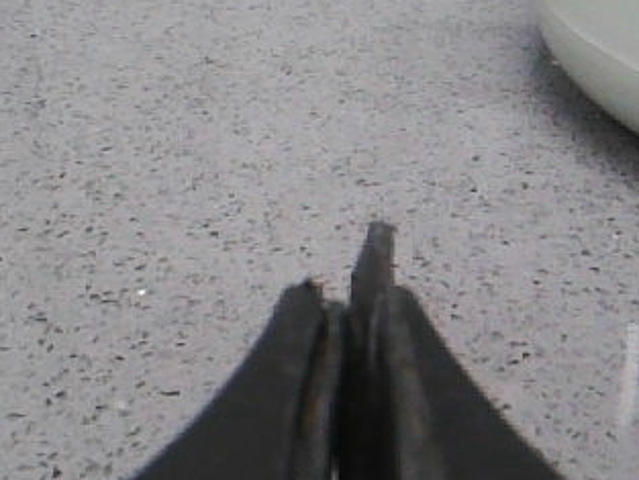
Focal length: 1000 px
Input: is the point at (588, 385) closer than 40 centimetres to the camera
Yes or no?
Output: yes
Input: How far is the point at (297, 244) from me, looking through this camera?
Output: It's roughly 26.7 centimetres from the lens.
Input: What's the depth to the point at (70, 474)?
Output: Its depth is about 19.9 centimetres.
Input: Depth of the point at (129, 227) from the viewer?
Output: Roughly 27.0 centimetres from the viewpoint.
